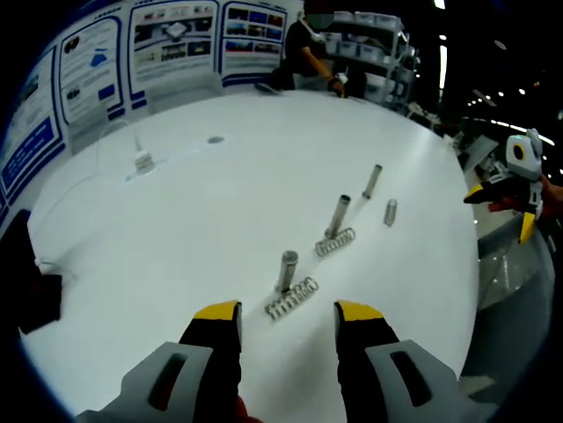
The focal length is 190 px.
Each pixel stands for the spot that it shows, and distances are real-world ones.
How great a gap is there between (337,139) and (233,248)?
1.301 ft

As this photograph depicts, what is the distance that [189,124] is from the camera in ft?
1.543

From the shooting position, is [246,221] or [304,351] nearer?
[304,351]

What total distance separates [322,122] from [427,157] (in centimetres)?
41.5

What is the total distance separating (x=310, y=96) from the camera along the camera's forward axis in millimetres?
978

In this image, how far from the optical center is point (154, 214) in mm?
214

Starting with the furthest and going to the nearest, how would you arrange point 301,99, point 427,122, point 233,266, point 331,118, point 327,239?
point 427,122 > point 301,99 > point 331,118 > point 327,239 > point 233,266

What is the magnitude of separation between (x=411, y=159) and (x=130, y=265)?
26.21 inches

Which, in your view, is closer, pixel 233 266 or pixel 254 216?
pixel 233 266

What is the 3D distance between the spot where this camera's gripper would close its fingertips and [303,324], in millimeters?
49

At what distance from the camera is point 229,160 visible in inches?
12.58

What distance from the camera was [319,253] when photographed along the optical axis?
199 millimetres

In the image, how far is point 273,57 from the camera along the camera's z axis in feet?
6.031

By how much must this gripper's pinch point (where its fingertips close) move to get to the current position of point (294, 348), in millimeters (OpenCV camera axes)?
(5, 53, 13)

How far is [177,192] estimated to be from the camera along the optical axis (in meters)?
0.248

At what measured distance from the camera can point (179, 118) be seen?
53.0cm

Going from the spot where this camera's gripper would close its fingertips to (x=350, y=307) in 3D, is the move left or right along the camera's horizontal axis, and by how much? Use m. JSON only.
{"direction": "right", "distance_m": 0.033}

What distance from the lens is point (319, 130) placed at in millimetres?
482

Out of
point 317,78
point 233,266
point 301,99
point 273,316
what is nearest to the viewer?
point 273,316

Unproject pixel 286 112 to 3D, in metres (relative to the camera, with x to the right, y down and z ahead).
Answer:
(0.007, -0.372, 0.600)

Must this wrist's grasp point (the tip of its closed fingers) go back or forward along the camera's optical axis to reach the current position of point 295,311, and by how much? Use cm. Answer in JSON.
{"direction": "forward", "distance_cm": 3.8}

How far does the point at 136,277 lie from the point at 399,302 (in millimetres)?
288

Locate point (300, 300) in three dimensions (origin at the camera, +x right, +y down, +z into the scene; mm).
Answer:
(15, 78, 161)

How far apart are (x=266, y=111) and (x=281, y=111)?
5.7 cm

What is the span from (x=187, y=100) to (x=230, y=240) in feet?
2.975

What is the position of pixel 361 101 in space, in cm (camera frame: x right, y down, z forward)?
(64.4, -94.8, 124.8)

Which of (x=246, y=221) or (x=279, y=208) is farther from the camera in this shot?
(x=279, y=208)
